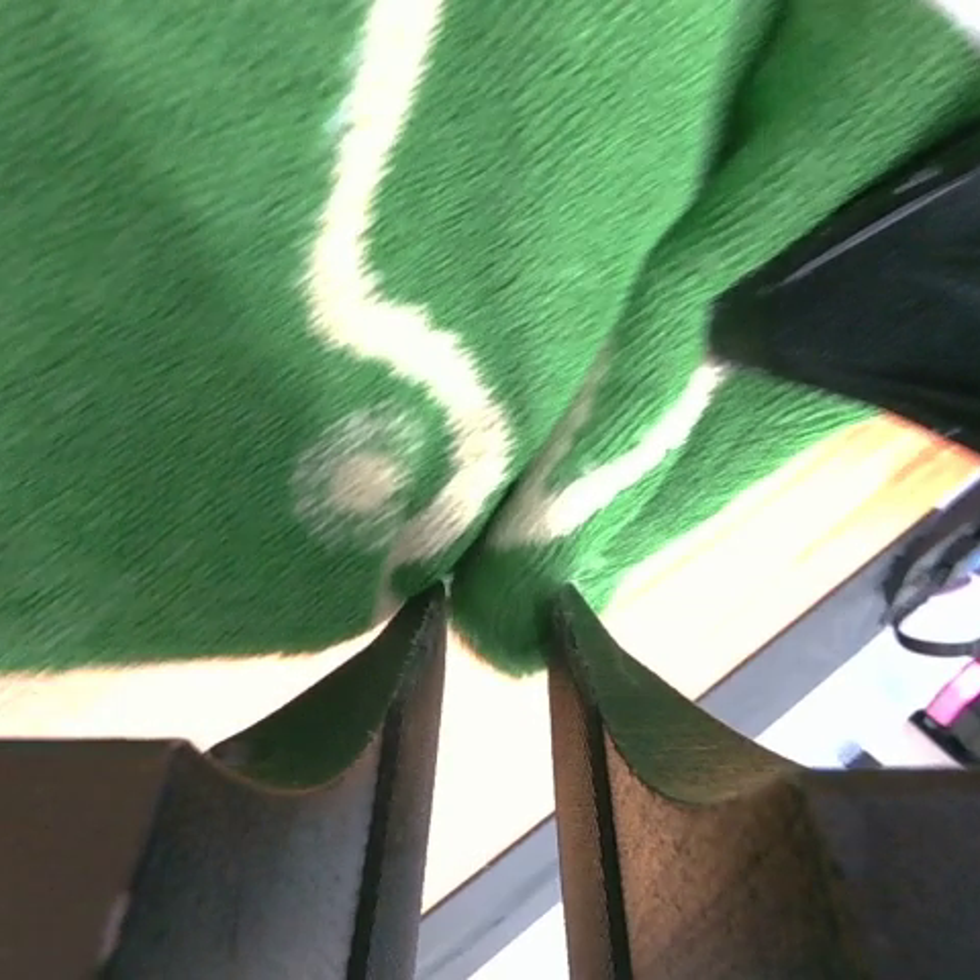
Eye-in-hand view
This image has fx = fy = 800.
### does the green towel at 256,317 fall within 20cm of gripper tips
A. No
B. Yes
B. Yes

